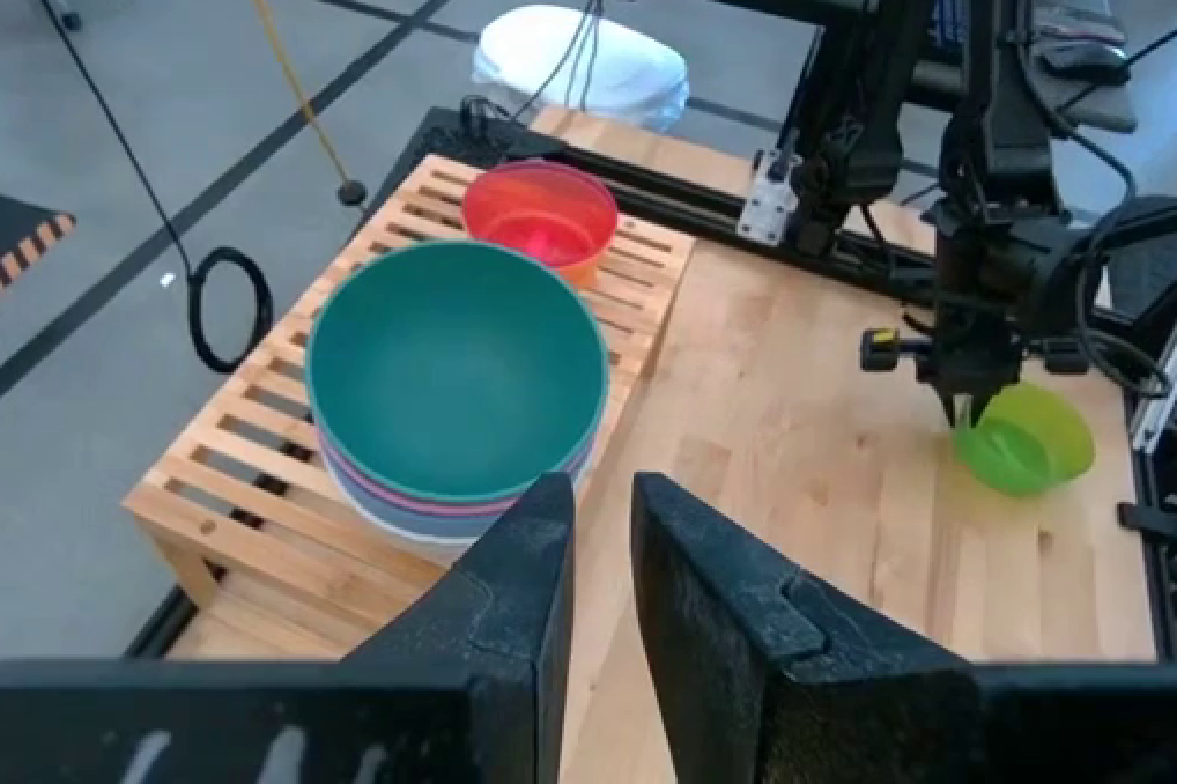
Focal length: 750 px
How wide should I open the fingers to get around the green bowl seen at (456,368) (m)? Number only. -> 0.148
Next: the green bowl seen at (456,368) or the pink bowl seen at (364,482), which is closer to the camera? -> pink bowl
